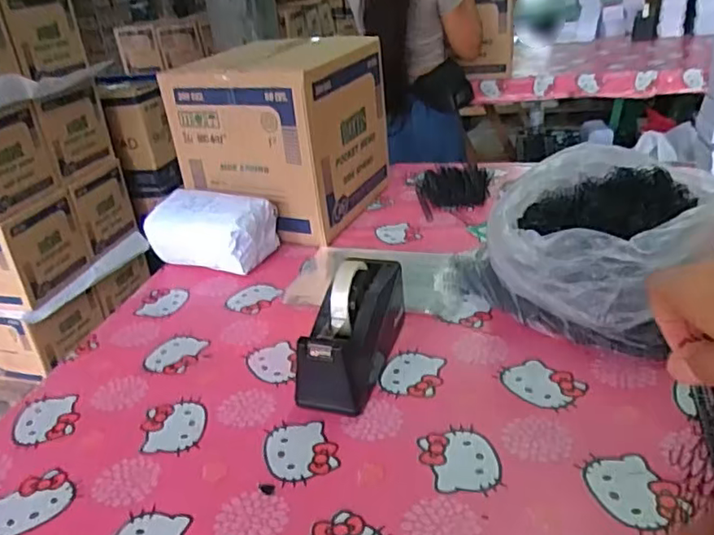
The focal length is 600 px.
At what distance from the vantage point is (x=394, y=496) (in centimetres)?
56.1

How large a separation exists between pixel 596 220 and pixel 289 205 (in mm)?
511

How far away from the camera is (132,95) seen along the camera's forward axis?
248.6cm

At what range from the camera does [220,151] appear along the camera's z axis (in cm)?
106.2

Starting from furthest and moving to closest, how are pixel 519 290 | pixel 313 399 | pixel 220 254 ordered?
pixel 220 254, pixel 519 290, pixel 313 399

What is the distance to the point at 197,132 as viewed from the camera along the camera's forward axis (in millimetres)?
1065

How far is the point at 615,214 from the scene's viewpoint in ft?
2.425

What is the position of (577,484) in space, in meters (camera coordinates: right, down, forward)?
(0.203, 0.199, 0.551)

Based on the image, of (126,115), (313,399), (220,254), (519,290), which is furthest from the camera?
(126,115)

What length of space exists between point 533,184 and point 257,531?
0.579 meters

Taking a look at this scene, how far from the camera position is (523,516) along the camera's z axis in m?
0.525

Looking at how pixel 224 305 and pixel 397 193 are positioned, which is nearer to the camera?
pixel 224 305

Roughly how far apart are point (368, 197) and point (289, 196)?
0.236 metres

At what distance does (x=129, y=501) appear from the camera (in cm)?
58.7

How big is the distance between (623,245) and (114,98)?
2316mm

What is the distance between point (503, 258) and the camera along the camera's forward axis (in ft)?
2.506

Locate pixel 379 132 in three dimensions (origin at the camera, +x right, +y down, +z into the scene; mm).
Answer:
(45, -270, 1198)

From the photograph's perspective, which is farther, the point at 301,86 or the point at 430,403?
the point at 301,86

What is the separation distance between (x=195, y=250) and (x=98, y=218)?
1521 mm

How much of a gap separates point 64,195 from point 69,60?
1.668 ft

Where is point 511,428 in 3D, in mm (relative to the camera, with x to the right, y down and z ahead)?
(162, 168, 626)

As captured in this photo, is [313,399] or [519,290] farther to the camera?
[519,290]

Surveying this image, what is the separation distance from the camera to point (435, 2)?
1.812m
